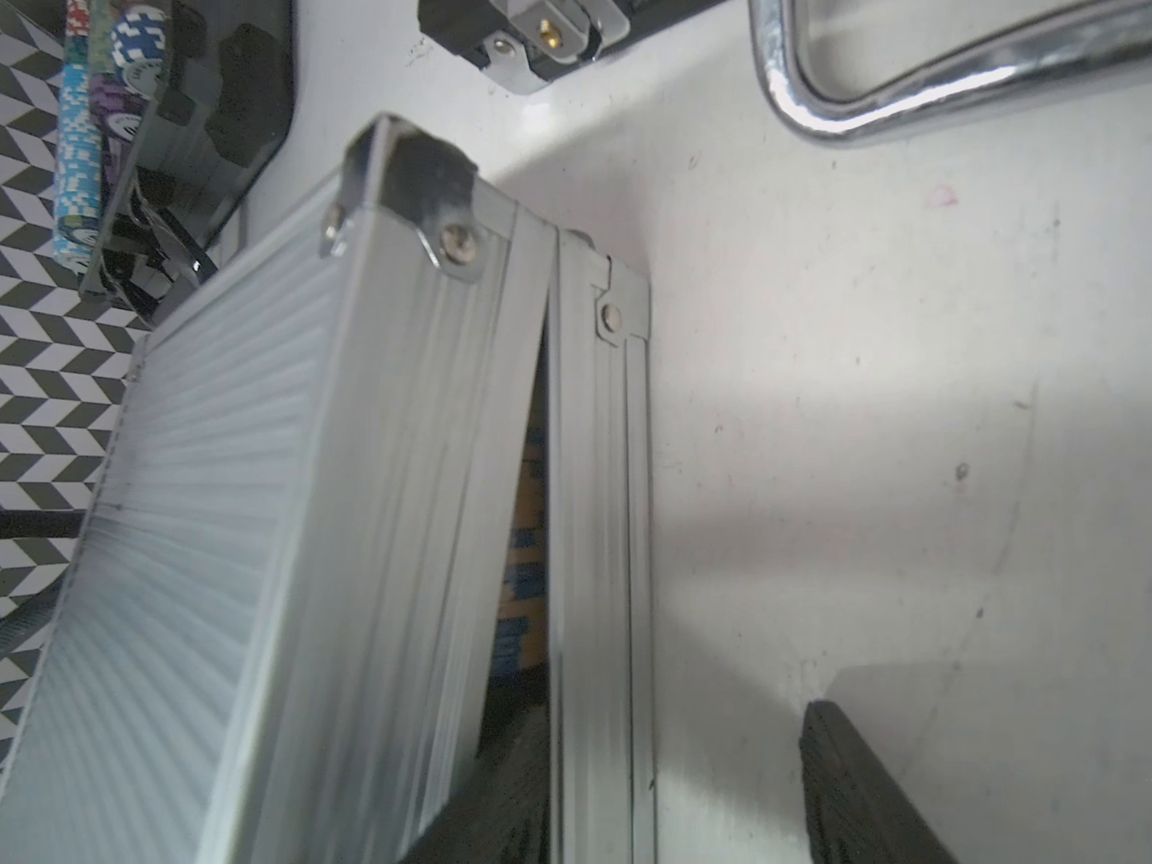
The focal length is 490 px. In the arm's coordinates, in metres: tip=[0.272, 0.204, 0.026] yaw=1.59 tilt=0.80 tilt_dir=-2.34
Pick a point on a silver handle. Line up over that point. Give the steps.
Silver handle: pixel (1116, 29)
Going straight down, the gripper lands at: (708, 685)
Gap right in the image ≈ 0.069 m
Gap up in the image ≈ 0.100 m
Image right, in the arm's axes = (cos(yaw), sin(yaw)) = (cos(1.59), sin(1.59)) = (-0.019, 1.000)
Image up, in the arm's axes = (-sin(yaw), cos(yaw)) = (-1.000, -0.019)
Move = gap right × image right + gap up × image up = 0.069 × (-0.019, 1.000) + 0.100 × (-1.000, -0.019) = (-0.101, 0.067) m
Goal = tip + move = (0.272, 0.204) + (-0.101, 0.067) = (0.171, 0.271) m
Distance to move = √((-0.101)² + 0.067²) = 0.121 m
Lined up already (within 0.02 m)? 0.121 ≥ 0.02, so no
